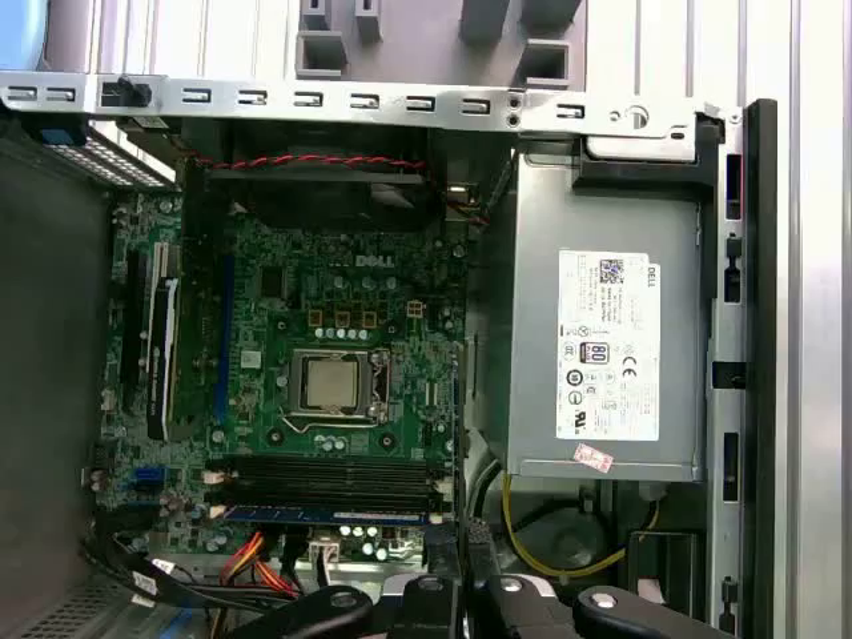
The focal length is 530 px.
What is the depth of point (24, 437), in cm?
28.8
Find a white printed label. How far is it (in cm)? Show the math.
Location: (610, 346)
Opposite edges: (607, 439), (609, 251)
Size in the image = sqrt((609 - 607)^2 + (439 - 251)^2) = 188 px
Real size: about 7.8 cm
Distance = focal length * real size / size in the image = 530 * 7.8 / 188 = 22.0 cm
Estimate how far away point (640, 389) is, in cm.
21.6
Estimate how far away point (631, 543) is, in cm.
21.7
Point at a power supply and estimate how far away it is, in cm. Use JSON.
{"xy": [607, 226], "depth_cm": 22.1}
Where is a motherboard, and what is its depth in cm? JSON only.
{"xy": [332, 306], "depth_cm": 35.8}
